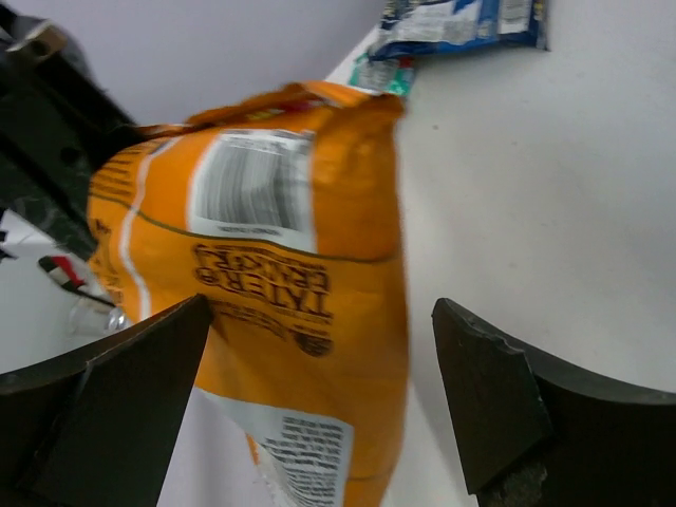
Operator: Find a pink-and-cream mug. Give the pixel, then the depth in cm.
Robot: This image doesn't seem to have a pink-and-cream mug in it.
Operator: Can the camera see the chip bag right now?
Robot: Yep
